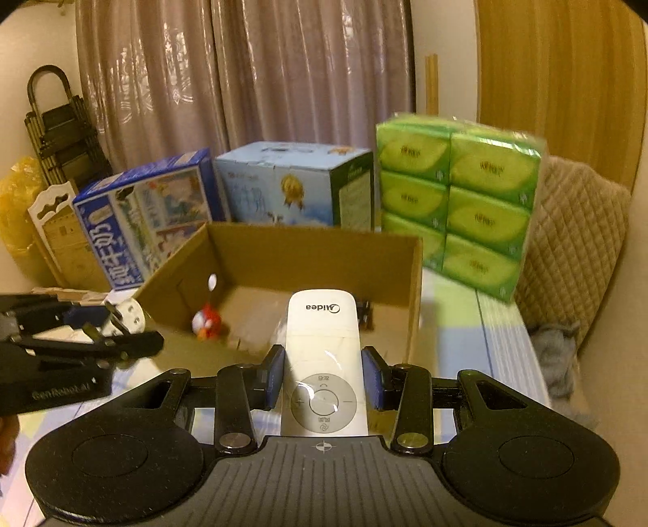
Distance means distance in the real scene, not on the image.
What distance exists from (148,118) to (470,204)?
1.624 m

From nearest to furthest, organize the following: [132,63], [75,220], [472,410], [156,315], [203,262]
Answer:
[472,410] < [156,315] < [203,262] < [75,220] < [132,63]

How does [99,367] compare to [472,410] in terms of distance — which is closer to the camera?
[472,410]

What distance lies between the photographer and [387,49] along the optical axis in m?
0.998

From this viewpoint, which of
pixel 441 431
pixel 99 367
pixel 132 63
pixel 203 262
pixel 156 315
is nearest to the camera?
pixel 99 367

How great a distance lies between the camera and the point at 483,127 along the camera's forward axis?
0.348 metres

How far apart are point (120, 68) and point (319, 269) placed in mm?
1701

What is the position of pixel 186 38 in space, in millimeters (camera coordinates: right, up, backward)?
(-658, 1158, -991)

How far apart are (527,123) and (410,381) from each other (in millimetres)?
607

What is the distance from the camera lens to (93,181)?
4.483 ft

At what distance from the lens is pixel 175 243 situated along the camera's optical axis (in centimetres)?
50.1

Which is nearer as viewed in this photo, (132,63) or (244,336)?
(244,336)

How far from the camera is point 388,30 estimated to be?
93.2cm

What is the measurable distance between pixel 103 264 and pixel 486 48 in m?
0.839

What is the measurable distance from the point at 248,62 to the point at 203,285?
1148 mm

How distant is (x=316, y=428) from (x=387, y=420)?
0.152 m

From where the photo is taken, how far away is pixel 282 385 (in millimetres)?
126

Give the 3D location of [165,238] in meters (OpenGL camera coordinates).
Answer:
(-0.286, 0.076, -0.490)

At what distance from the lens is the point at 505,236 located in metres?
0.368

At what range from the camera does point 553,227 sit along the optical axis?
0.488 meters

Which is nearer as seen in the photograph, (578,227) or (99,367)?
(99,367)

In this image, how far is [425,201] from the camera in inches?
17.35

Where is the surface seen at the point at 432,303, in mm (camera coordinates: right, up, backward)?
(169, -35, -450)
